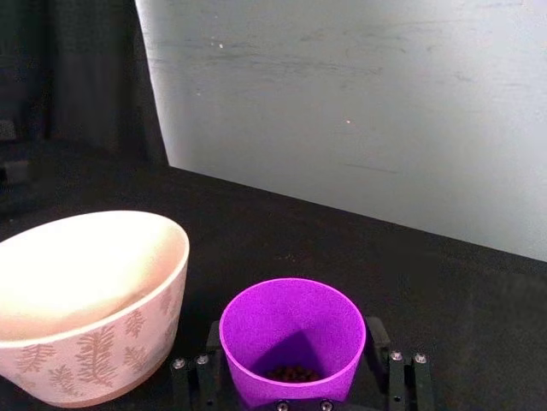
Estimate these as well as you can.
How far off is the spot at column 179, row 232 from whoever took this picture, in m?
0.241 m.
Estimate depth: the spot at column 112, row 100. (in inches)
33.2 in.
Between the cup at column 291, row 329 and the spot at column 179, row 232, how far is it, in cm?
11.5 cm.
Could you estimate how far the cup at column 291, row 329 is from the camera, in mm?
164 mm.
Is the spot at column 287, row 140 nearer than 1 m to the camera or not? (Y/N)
Y.
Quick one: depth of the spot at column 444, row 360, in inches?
9.1 in.
